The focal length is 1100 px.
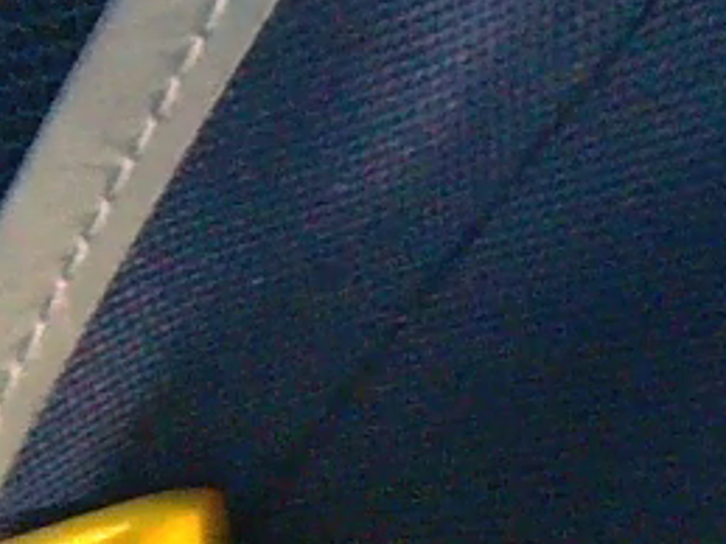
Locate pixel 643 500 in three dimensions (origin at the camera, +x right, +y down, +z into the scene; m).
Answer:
(0.020, 0.016, 0.080)

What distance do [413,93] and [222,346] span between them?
0.03 meters

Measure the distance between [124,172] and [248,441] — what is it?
0.081 ft

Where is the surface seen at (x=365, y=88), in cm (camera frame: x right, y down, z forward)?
(0.0, -1.3, 7.8)

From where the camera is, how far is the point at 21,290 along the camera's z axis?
8.2cm

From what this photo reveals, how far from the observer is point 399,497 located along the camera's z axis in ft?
0.29

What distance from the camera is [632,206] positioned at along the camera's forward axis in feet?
0.26

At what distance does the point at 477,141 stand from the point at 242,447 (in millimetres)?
32

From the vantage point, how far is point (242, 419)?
0.09m

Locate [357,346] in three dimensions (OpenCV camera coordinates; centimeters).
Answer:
(0.0, 0.6, 8.6)

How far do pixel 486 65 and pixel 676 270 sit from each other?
20mm

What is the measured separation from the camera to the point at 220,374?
0.09m

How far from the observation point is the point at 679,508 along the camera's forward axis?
7.9cm

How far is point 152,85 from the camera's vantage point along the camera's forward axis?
77 millimetres

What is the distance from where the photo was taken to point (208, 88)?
7.7cm

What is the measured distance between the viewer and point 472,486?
85mm

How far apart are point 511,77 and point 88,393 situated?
0.04m
